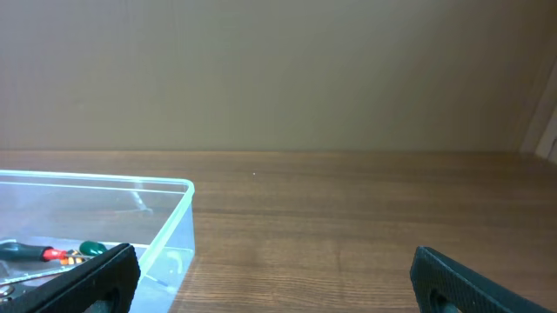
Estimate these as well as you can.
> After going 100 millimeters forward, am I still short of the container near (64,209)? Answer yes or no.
Yes
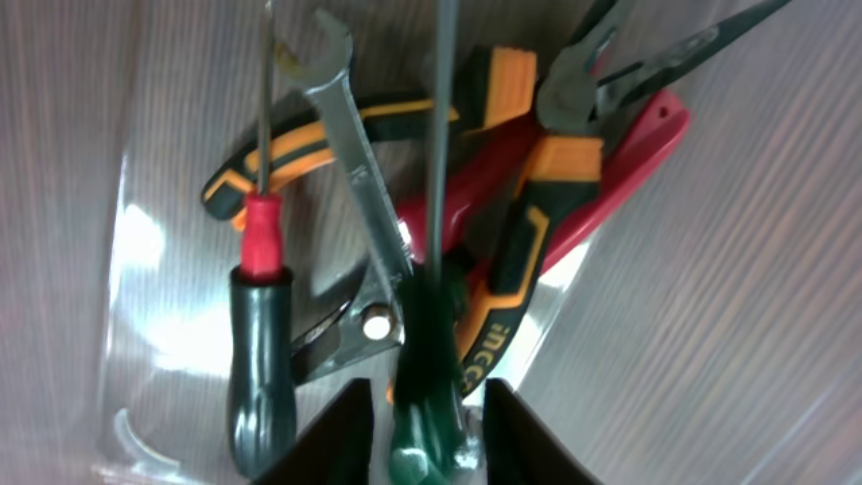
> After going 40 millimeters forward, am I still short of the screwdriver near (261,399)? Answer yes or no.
No
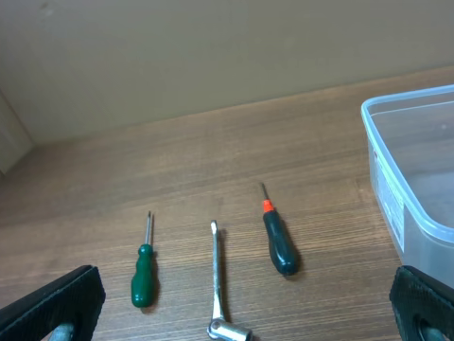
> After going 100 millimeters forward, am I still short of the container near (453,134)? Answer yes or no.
Yes
